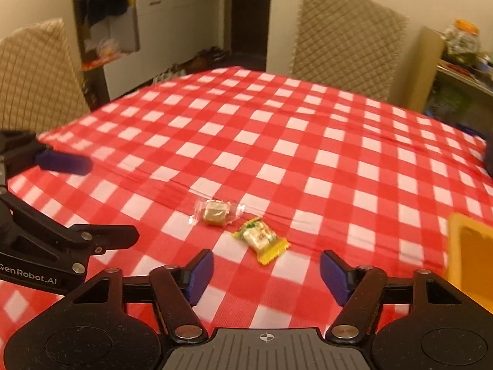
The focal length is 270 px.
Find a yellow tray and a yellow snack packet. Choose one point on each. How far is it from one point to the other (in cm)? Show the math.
Yellow tray: pixel (484, 253), depth ≈ 17.0 cm
Yellow snack packet: pixel (253, 233), depth ≈ 22.6 cm
Difference across the image ≈ 20.1 cm
Depth difference = 22.6 - 17.0 = 5.6 cm
Distance = √(difference across the image² + depth difference²) = √(20.1² + 5.6²) = 20.9 cm
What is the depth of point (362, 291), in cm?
7.6
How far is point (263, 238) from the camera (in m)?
0.224
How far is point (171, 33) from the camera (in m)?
2.045
